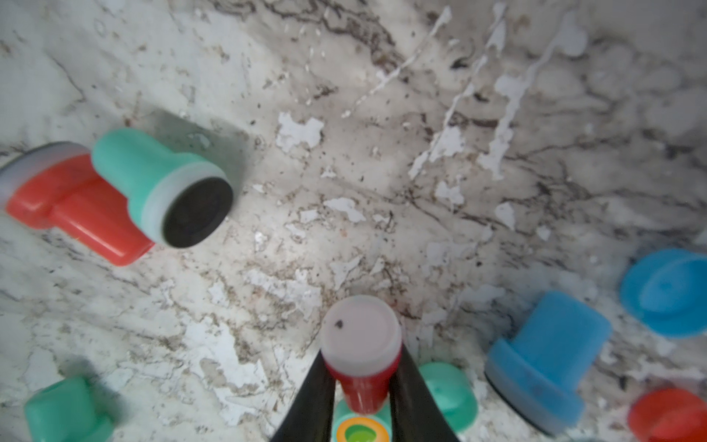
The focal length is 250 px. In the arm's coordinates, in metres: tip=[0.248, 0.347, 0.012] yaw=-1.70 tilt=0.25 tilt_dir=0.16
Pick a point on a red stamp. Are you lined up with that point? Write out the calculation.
Red stamp: at (363, 386)
Spot straight below the gripper: (356, 360)
Offset right in the picture ≈ 0.003 m
Offset up in the picture ≈ 0.008 m (measured parallel to the ground, though from here the point appears below the landing spot)
Picture right, in the arm's axes = (cos(yaw), sin(yaw)) = (cos(-1.70), sin(-1.70)) = (-0.129, -0.992)
Picture up, in the arm's axes = (-sin(yaw), cos(yaw)) = (0.992, -0.129)
Move = offset right × picture right + offset up × picture up = 0.003 × (-0.129, -0.992) + 0.008 × (0.992, -0.129) = (0.008, -0.004) m
New position = tip + move = (0.248, 0.347) + (0.008, -0.004) = (0.256, 0.343) m
Length of the move = √(0.008² + (-0.004)²) = 0.009 m
Lined up (within 0.02 m)? 0.009 < 0.02, so yes
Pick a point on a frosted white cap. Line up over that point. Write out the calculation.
Frosted white cap: at (361, 337)
Spot straight below the gripper: (356, 360)
Offset right in the picture ≈ 0.002 m
Offset up in the picture ≈ 0.021 m
Picture right, in the arm's axes = (cos(yaw), sin(yaw)) = (cos(-1.70), sin(-1.70)) = (-0.129, -0.992)
Picture up, in the arm's axes = (-sin(yaw), cos(yaw)) = (0.992, -0.129)
Move = offset right × picture right + offset up × picture up = 0.002 × (-0.129, -0.992) + 0.021 × (0.992, -0.129) = (0.021, -0.005) m
New position = tip + move = (0.248, 0.347) + (0.021, -0.005) = (0.269, 0.342) m
Length of the move = √(0.021² + (-0.005)²) = 0.022 m
Lined up before moving (within 0.02 m)? 0.022 ≥ 0.02, so no
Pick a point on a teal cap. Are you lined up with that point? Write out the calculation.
Teal cap: at (453, 394)
Spot straight below the gripper: (356, 360)
Offset right in the picture ≈ 0.037 m
Offset up in the picture ≈ -0.010 m
Picture right, in the arm's axes = (cos(yaw), sin(yaw)) = (cos(-1.70), sin(-1.70)) = (-0.129, -0.992)
Picture up, in the arm's axes = (-sin(yaw), cos(yaw)) = (0.992, -0.129)
Move = offset right × picture right + offset up × picture up = 0.037 × (-0.129, -0.992) + (-0.010) × (0.992, -0.129) = (-0.015, -0.035) m
New position = tip + move = (0.248, 0.347) + (-0.015, -0.035) = (0.233, 0.312) m
Length of the move = √((-0.015)² + (-0.035)²) = 0.038 m
Lined up (within 0.02 m)? 0.038 ≥ 0.02, so no
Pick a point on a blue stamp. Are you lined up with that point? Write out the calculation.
Blue stamp: at (551, 360)
Spot straight below the gripper: (356, 360)
Offset right in the picture ≈ 0.058 m
Offset up in the picture ≈ 0.017 m
Picture right, in the arm's axes = (cos(yaw), sin(yaw)) = (cos(-1.70), sin(-1.70)) = (-0.129, -0.992)
Picture up, in the arm's axes = (-sin(yaw), cos(yaw)) = (0.992, -0.129)
Move = offset right × picture right + offset up × picture up = 0.058 × (-0.129, -0.992) + 0.017 × (0.992, -0.129) = (0.009, -0.060) m
New position = tip + move = (0.248, 0.347) + (0.009, -0.060) = (0.257, 0.287) m
Length of the move = √(0.009² + (-0.060)²) = 0.061 m
Lined up (within 0.02 m)? 0.061 ≥ 0.02, so no
